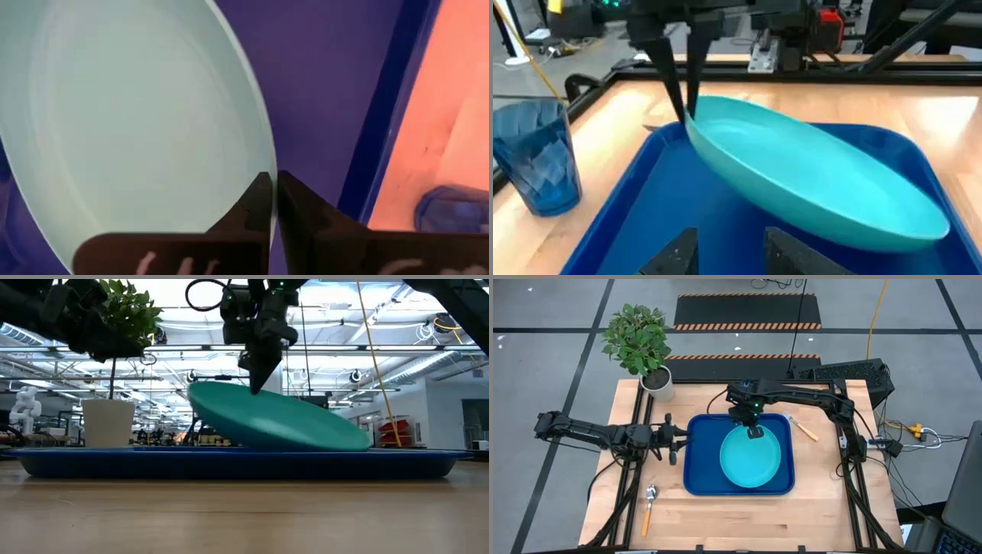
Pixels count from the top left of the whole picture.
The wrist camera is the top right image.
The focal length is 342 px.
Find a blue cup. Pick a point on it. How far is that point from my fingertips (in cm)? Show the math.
Where the fingertips would meet: pixel (732, 247), depth ~ 11.0 cm
Blue cup: pixel (534, 158), depth ~ 34.8 cm
Ahead = object depth - fingertip depth = 34.8 - 11.0 = 23.8 cm
Right of the fingertips ~ -18.1 cm
Down from the fingertips ~ -4.9 cm
Straight-line distance = sqrt(ahead**2 + right**2 + down**2) = sqrt(23.8**2 + (-18.1)**2 + (-4.9)**2) = 30.3 cm
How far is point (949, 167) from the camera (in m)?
0.415
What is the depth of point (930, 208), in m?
0.292
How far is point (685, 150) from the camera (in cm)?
49.1
